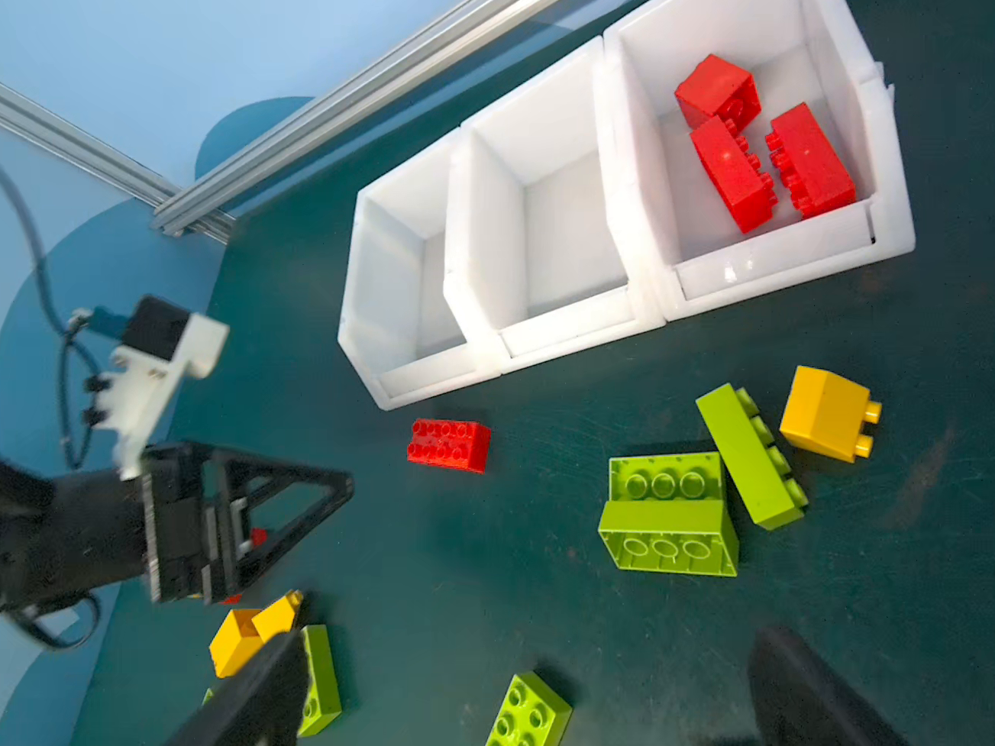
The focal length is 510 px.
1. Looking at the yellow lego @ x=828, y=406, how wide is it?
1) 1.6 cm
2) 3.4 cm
2
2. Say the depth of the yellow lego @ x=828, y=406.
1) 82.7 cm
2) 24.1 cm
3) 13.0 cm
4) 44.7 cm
2
